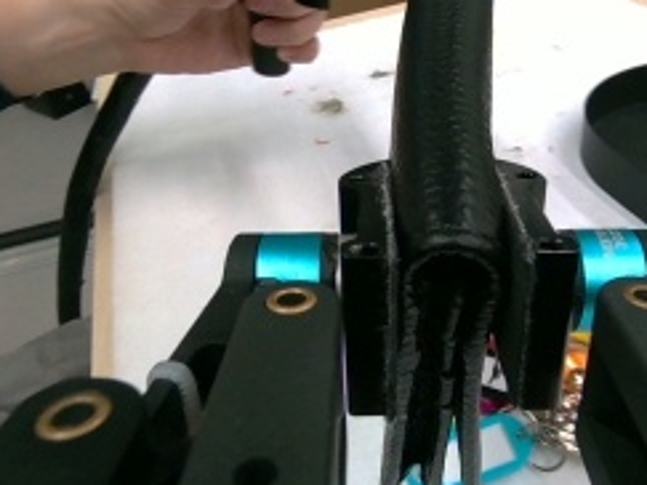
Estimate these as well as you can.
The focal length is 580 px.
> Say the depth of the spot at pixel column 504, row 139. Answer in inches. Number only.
15.0
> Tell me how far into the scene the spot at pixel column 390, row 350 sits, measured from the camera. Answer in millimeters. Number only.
90
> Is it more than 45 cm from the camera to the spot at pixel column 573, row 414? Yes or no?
No.
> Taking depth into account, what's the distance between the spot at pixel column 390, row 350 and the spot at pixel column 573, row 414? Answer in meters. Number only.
0.149
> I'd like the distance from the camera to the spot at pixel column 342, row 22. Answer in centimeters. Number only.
61.7
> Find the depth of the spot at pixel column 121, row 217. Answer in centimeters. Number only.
38.6
